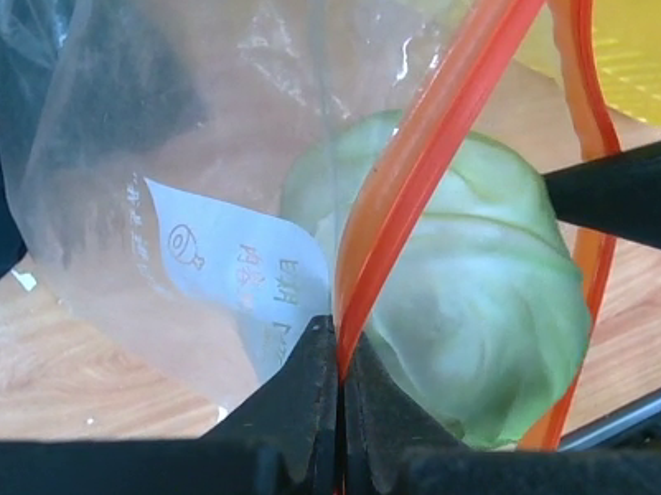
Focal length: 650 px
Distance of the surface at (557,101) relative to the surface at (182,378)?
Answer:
Somewhere around 31.8 centimetres.
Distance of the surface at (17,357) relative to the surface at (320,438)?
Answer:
Somewhere around 31.4 centimetres.
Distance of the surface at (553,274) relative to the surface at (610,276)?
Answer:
Somewhere around 37.0 centimetres.
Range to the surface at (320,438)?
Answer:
The surface at (320,438) sits about 8.4 centimetres away.
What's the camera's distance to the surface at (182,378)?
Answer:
Looks like 37.7 centimetres.
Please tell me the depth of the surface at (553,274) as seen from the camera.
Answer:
Estimated at 15.4 centimetres.
